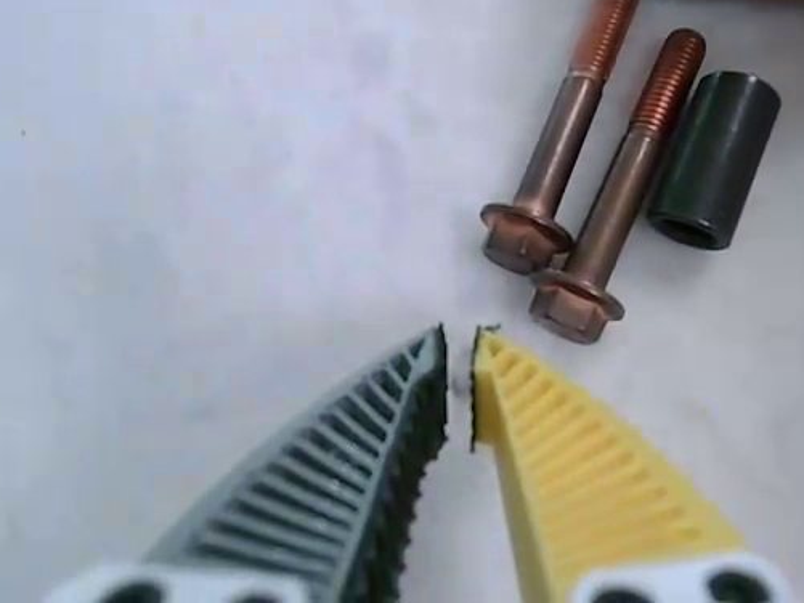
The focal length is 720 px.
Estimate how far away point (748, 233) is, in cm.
15.7
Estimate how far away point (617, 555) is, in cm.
8.4
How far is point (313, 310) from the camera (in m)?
0.168
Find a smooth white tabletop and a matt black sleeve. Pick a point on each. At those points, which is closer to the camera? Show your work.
Smooth white tabletop: at (217, 74), depth ≈ 19.3 cm
Matt black sleeve: at (713, 159), depth ≈ 14.5 cm
Compare the depths: 14.5 < 19.3
Closer to the camera: matt black sleeve
